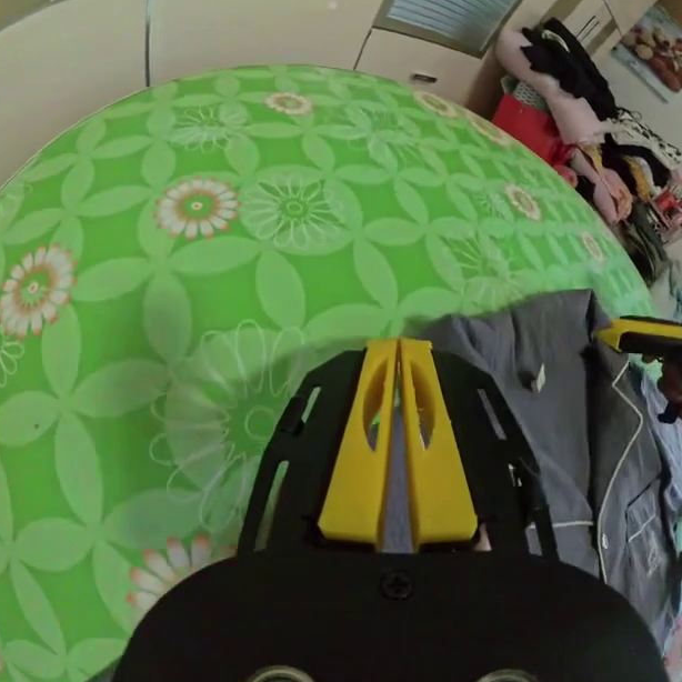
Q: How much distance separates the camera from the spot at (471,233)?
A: Maybe 32.2 cm.
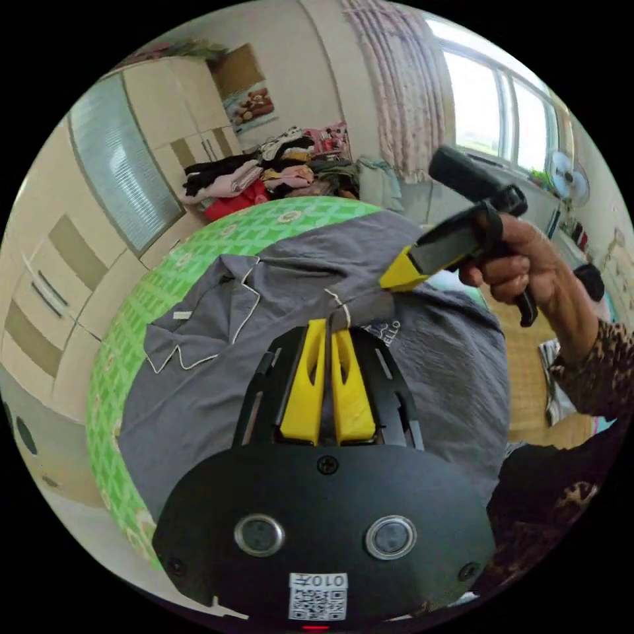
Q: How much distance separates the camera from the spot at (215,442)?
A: Maybe 18.2 cm.
